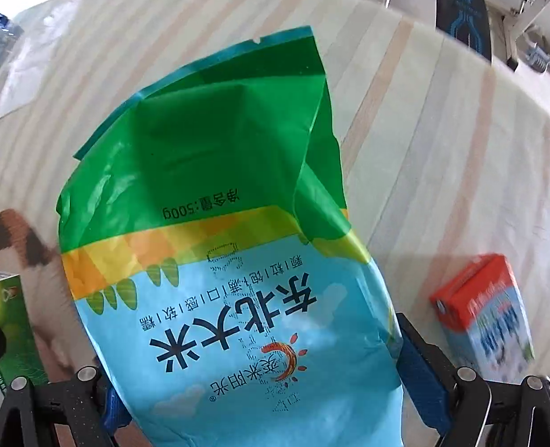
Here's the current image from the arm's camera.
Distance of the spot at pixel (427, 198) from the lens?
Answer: 21.1 centimeters or so.
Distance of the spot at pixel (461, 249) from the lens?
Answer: 20.5 centimeters or so.
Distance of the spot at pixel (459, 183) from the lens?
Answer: 21.1 centimeters or so.
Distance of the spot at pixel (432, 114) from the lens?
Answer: 22.3 centimeters or so.
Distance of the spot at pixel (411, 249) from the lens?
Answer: 21.0 centimeters or so.
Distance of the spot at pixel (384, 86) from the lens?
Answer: 23.2 centimeters or so.
